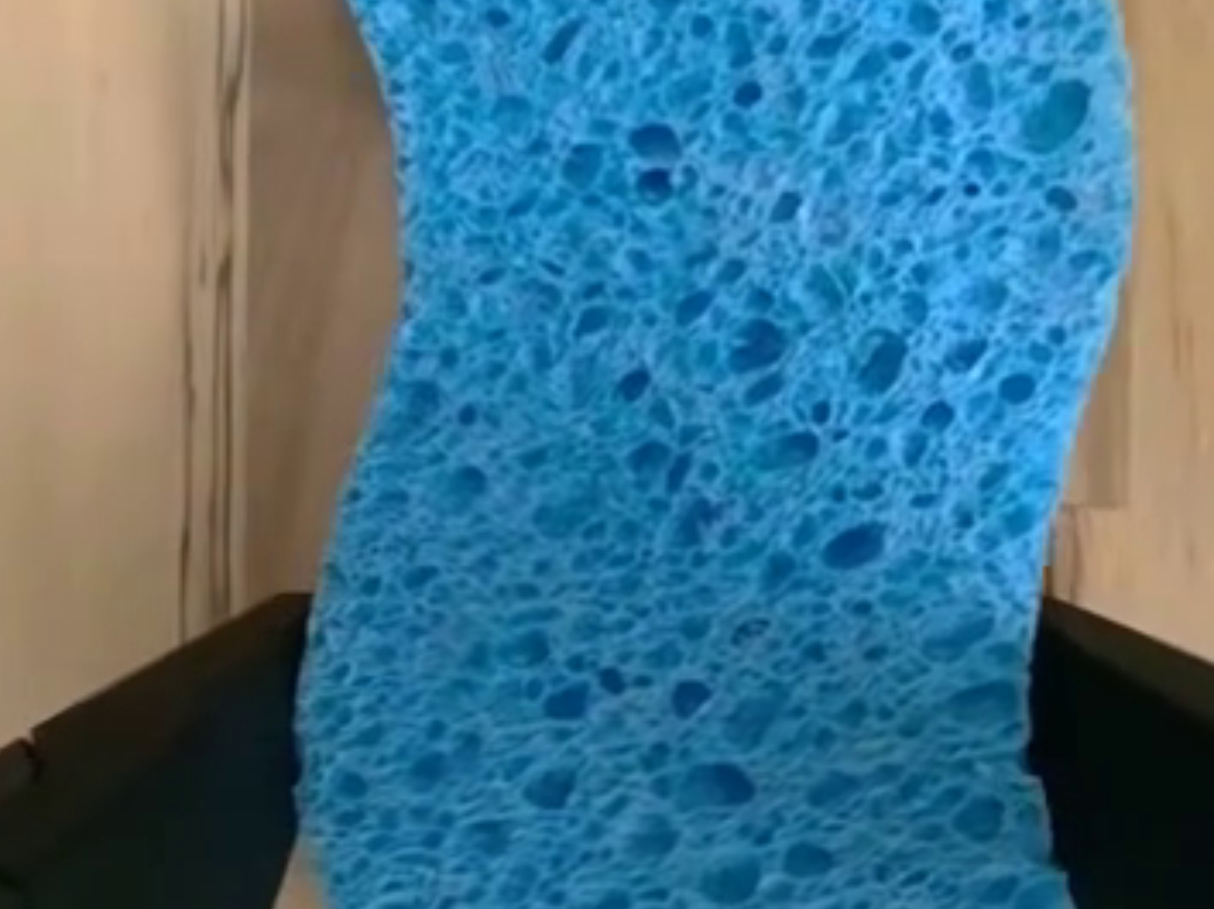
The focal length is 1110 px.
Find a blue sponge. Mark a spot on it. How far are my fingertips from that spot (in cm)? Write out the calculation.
Where the fingertips would meet: pixel (668, 634), depth ≈ 10.9 cm
Blue sponge: pixel (749, 60), depth ≈ 8.8 cm
Forward = object depth - fingertip depth = 8.8 - 10.9 = -2.1 cm
Right of the fingertips ≈ 0.5 cm
Down from the fingertips ≈ -4.9 cm
Straight-line distance = √(forward² + right² + down²) = √((-2.1)² + 0.5² + (-4.9)²) = 5.4 cm
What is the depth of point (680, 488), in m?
0.090
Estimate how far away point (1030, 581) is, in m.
0.090
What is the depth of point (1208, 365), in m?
0.105
